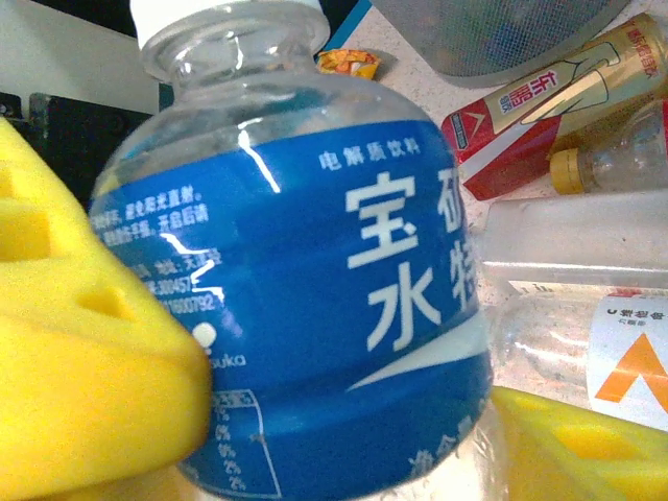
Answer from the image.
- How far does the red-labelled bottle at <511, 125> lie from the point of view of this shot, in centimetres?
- 27.4 cm
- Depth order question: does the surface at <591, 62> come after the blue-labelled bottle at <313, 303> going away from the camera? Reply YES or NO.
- YES
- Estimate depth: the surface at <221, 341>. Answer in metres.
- 0.058 m
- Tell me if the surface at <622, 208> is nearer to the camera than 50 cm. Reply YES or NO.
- YES
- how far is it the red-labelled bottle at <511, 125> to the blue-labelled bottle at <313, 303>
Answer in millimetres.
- 264 mm
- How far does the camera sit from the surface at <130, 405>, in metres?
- 0.047 m
